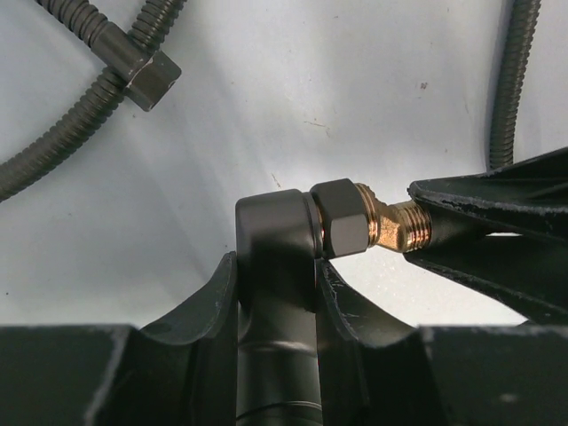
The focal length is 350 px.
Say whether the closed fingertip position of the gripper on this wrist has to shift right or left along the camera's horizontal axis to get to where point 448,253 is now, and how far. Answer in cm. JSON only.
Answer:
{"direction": "right", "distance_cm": 6.5}

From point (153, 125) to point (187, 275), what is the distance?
0.09 meters

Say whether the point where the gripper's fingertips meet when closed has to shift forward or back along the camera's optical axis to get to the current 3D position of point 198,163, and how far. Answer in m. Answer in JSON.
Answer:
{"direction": "forward", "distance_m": 0.035}

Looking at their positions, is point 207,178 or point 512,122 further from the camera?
point 512,122

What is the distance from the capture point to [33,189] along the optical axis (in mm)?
166

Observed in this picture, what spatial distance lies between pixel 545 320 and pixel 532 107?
0.18m

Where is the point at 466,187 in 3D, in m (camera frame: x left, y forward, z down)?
(-0.066, 0.126, -0.010)

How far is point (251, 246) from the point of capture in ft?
0.38

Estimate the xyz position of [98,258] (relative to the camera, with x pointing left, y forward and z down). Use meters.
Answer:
(0.102, 0.186, 0.023)

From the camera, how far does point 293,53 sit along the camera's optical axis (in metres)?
0.18

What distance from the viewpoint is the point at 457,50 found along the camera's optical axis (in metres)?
0.20

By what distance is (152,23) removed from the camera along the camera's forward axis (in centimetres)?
14.7

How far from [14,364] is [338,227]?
3.65 inches

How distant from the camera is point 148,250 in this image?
0.19 meters

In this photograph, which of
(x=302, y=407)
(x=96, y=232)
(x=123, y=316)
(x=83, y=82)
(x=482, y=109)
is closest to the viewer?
(x=302, y=407)

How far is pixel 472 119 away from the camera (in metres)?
0.22

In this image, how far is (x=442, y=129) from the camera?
220 mm

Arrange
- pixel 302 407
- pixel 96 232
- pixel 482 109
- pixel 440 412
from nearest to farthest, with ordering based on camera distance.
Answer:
1. pixel 440 412
2. pixel 302 407
3. pixel 96 232
4. pixel 482 109

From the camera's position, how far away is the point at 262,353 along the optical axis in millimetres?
119

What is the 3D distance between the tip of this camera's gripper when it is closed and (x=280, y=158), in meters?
0.07

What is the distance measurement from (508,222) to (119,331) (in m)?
0.12

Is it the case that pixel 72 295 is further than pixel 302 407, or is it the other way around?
pixel 72 295

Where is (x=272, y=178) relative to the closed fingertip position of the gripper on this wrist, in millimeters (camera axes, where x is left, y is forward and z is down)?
(6, 50, -39)

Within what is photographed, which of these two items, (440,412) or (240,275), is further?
(240,275)

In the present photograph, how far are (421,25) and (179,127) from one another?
0.14m

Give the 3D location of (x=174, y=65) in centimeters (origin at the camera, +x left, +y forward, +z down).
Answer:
(4.7, 14.4, -6.3)
